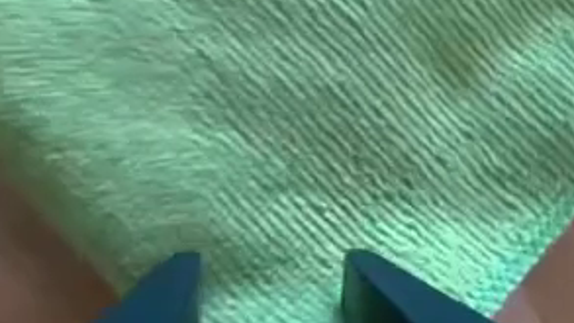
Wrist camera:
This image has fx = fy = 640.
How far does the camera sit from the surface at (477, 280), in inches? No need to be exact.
around 5 in
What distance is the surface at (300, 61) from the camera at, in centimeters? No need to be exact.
around 12 cm
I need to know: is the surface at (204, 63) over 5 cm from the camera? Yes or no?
yes
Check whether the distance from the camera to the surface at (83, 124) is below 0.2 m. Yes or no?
yes
